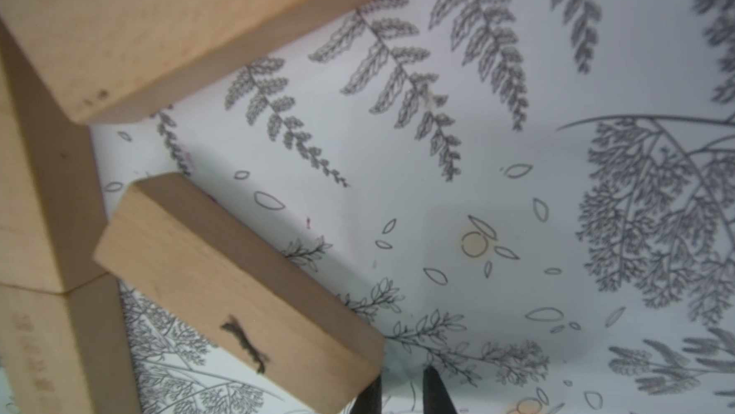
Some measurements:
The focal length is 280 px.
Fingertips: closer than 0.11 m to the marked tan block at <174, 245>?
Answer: Yes.
